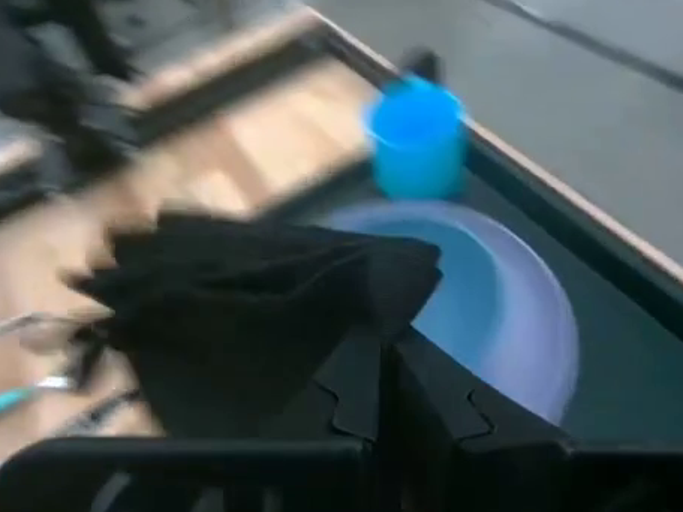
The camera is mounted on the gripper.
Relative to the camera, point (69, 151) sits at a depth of five hundred ninety-seven millimetres.
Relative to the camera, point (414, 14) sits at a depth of two thousand three hundred ninety-two millimetres.
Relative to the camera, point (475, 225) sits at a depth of three hundred ninety-six millimetres.
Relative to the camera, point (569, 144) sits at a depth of one thousand seven hundred one millimetres.
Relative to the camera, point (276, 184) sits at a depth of five hundred fifty-four millimetres.
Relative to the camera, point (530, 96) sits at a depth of one thousand eight hundred eighty-three millimetres.
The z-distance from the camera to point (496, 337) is three hundred twenty-nine millimetres.
